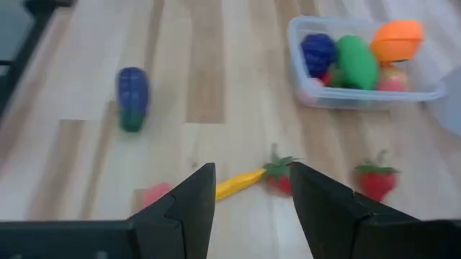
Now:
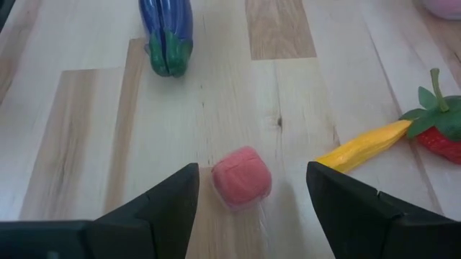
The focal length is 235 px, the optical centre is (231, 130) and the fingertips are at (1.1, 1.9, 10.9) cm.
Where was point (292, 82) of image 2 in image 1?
[207, 139]
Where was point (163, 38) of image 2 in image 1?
[129, 109]
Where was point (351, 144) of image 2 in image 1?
[229, 181]
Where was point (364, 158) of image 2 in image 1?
[235, 190]
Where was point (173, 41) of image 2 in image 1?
[135, 111]
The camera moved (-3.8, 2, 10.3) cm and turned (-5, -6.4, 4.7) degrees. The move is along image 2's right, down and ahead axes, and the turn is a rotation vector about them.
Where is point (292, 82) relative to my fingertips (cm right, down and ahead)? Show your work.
Match in image 1: (207, 139)
Lens distortion: small
With the camera's turn undone = (207, 139) rotated by (5, 6.4, -4.7) degrees = (233, 119)
Parallax in x = 233 − 292 = -59 px
Pixels from centre = 233 − 231 = 2 px
Depth = (focal length × move right − pixels from centre × move ahead) ÷ parallax = (235 × (-3.8) − 2 × 10.3) ÷ (-59) = (-893 − 20.6) ÷ (-59) = -913.6 ÷ (-59) = 15.5 cm
Right of the camera = (x − centre x) × depth ÷ focal length = (292 − 231) × 15.5 ÷ 235 = 4.0 cm
Down from the camera = (y − centre y) × depth ÷ focal length = (82 − 130) × 15.5 ÷ 235 = -3.2 cm
From the fingertips = (right, down, depth) − fingertips = (4.0, -3.2, 15.5) − (1.1, 1.9, 10.9) = (2.9, -5.1, 4.6) cm
Between the fingers? no
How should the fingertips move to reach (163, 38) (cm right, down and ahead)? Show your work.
Match in image 1: (129, 109)
Lens distortion: small
With the camera's turn undone = (129, 109) rotated by (5, 6.4, -4.7) degrees = (156, 97)
Parallax in y = 97 − 38 = 59 px
Pixels from centre = 97 − 130 = -33 px
Depth = (focal length × move down − pixels from centre × move ahead) ÷ parallax = (235 × 2 − (-33) × 10.3) ÷ 59 = (470 − (-339.9)) ÷ 59 = 809.9 ÷ 59 = 13.7 cm
Right of the camera = (x − centre x) × depth ÷ focal length = (163 − 231) × 13.7 ÷ 235 = -4.0 cm
Down from the camera = (y − centre y) × depth ÷ focal length = (38 − 130) × 13.7 ÷ 235 = -5.4 cm
From the fingertips = (right, down, depth) − fingertips = (-4.0, -5.4, 13.7) − (1.1, 1.9, 10.9) = (-5.1, -7.3, 2.8) cm
Between the fingers? no
